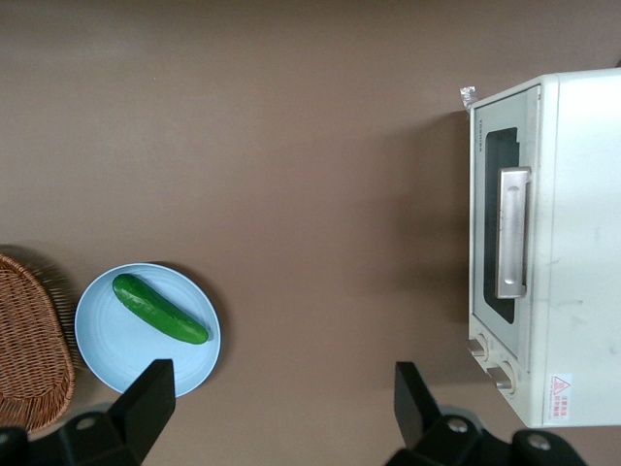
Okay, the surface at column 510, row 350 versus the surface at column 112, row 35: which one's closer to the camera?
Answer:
the surface at column 510, row 350
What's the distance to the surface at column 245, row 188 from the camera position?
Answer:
21.8 in
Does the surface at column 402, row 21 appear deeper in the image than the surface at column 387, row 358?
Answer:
no
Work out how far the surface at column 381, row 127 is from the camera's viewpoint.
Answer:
21.1 in
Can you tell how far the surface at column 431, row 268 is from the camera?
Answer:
22.6 in
